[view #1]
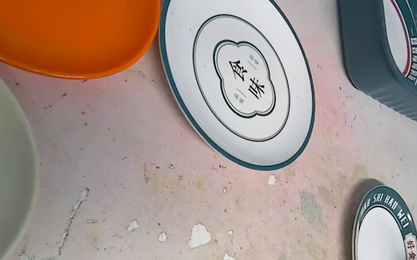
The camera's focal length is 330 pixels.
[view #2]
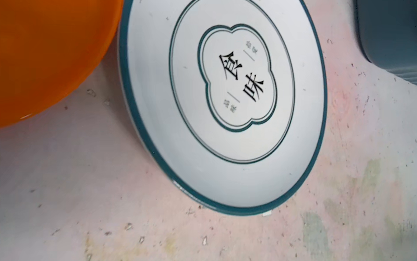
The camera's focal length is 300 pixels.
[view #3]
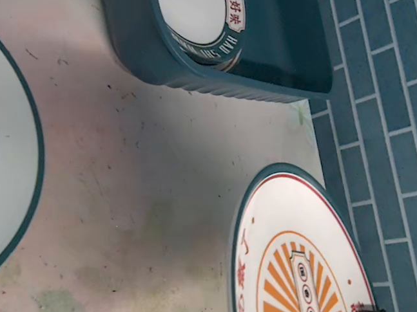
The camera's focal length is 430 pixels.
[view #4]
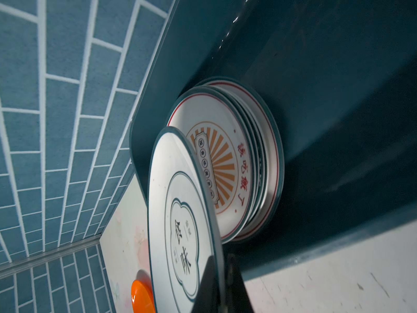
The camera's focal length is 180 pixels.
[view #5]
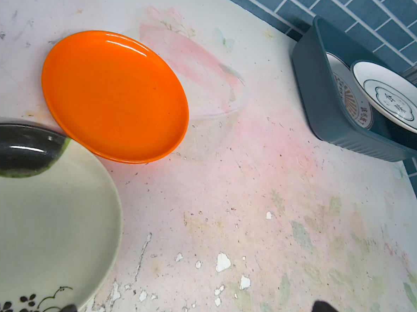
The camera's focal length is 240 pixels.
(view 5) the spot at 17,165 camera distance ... 18.3 cm.
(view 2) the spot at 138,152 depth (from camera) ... 17.0 cm.
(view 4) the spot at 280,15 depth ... 18.6 cm.
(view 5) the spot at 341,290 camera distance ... 34.5 cm.
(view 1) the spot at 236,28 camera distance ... 34.6 cm.
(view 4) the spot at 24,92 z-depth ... 24.9 cm.
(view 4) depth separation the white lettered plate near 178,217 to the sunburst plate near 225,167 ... 4.2 cm.
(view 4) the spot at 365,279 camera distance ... 14.3 cm.
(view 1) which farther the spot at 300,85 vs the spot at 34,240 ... The spot at 300,85.
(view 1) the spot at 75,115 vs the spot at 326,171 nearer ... The spot at 75,115.
